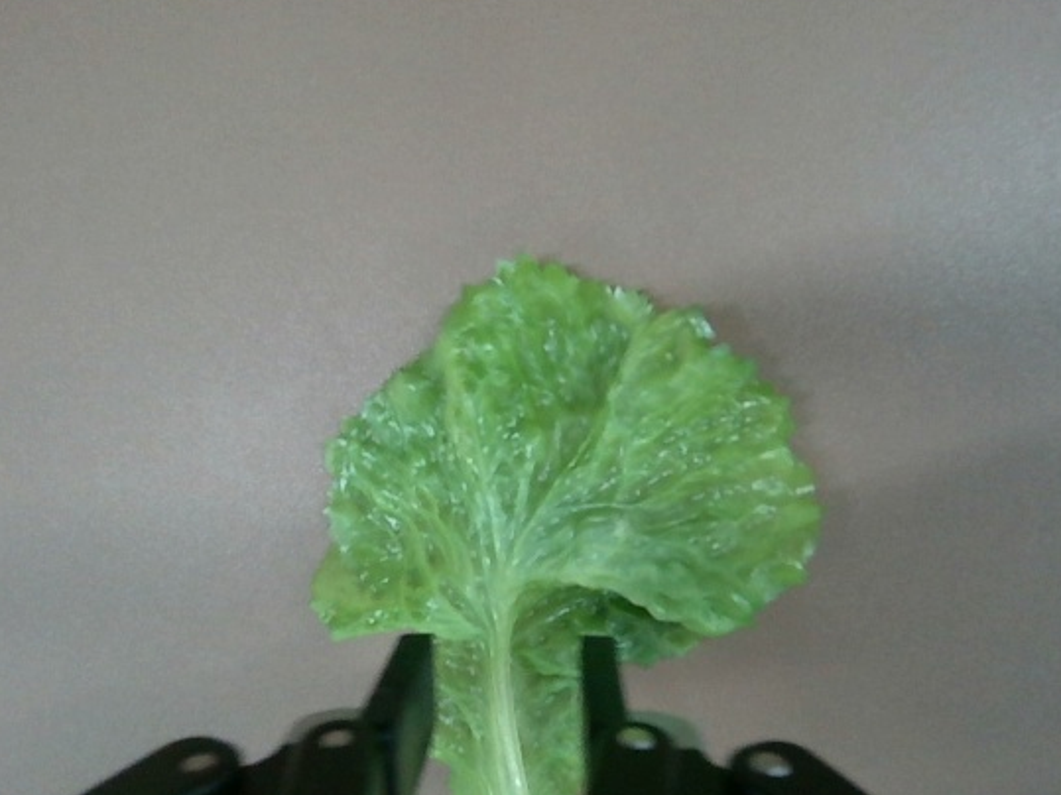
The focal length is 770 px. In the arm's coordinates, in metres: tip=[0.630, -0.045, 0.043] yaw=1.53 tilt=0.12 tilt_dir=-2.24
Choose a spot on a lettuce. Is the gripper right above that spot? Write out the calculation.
Lettuce: at (573, 471)
Where the gripper would land: (527, 650)
Offset right in the picture ≈ 0.013 m
Offset up in the picture ≈ 0.049 m
Picture right, in the arm's axes = (cos(yaw), sin(yaw)) = (cos(1.53), sin(1.53)) = (0.041, 0.999)
Picture up, in the arm's axes = (-sin(yaw), cos(yaw)) = (-0.999, 0.041)
Move = offset right × picture right + offset up × picture up = 0.013 × (0.041, 0.999) + 0.049 × (-0.999, 0.041) = (-0.048, 0.015) m
Target = tip + move = (0.630, -0.045) + (-0.048, 0.015) = (0.582, -0.030) m
Distance to move = √((-0.048)² + 0.015²) = 0.050 m
Lined up (within 0.02 m)? 0.050 ≥ 0.02, so no
